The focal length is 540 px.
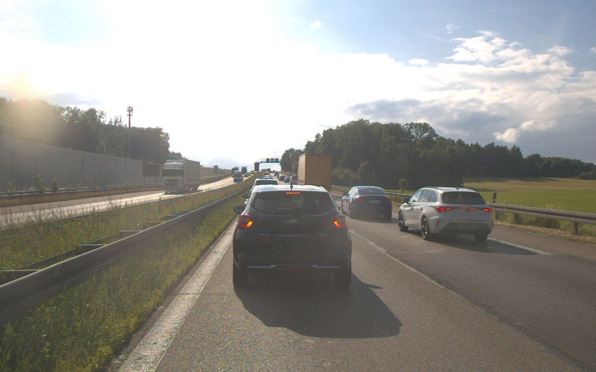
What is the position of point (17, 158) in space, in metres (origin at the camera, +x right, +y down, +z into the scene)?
(-27.86, -2.61, 53.03)

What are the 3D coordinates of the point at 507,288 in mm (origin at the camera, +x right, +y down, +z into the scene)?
(3107, 1446, 7969)

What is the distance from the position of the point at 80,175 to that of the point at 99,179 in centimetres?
810

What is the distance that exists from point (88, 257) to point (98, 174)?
77.7 meters

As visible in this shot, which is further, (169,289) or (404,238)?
(404,238)

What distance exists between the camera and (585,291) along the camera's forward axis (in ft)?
25.5

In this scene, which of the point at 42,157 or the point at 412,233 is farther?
the point at 42,157

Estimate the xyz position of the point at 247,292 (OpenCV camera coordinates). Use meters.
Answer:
(-0.69, 1.38, 7.29)

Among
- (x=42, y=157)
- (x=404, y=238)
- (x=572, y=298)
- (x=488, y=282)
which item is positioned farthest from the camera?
(x=42, y=157)

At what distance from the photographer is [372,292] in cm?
744

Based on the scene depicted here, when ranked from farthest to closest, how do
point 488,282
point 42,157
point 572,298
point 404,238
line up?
point 42,157 → point 404,238 → point 488,282 → point 572,298

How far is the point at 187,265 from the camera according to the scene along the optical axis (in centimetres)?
928

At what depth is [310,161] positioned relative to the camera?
167 feet

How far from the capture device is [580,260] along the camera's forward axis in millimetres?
11156

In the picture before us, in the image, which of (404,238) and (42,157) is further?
(42,157)

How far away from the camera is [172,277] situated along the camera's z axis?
803cm

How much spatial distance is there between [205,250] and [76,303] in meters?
6.42

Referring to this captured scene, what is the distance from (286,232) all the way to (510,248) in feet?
26.2

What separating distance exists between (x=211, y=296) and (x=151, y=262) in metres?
1.38

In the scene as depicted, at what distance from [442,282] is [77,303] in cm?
549

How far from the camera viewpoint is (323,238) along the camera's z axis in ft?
24.7

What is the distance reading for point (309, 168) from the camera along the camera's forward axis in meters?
51.0

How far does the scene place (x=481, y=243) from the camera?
47.2ft
